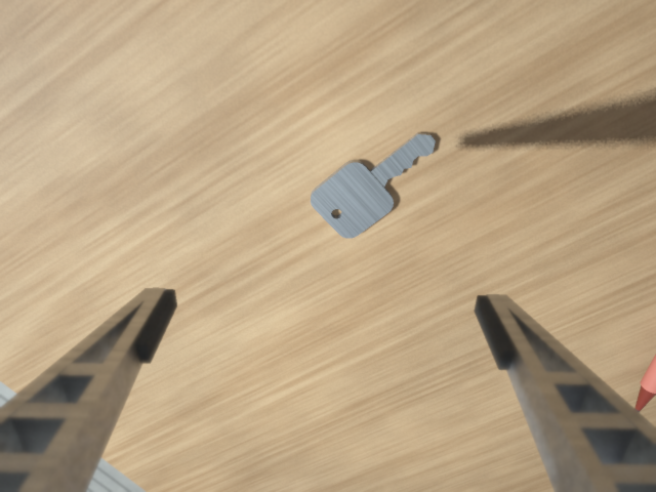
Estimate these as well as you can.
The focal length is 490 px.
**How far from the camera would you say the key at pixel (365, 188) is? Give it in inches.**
6.8 in from the camera.

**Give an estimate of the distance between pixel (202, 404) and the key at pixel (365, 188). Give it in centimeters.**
It's about 13.4 cm.

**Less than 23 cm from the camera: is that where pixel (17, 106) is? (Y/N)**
Y.

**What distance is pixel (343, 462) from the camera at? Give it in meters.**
Around 0.254 m.

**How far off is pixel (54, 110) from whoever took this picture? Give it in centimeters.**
Maybe 16.2 cm.

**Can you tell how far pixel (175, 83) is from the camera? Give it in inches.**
About 6.2 in.

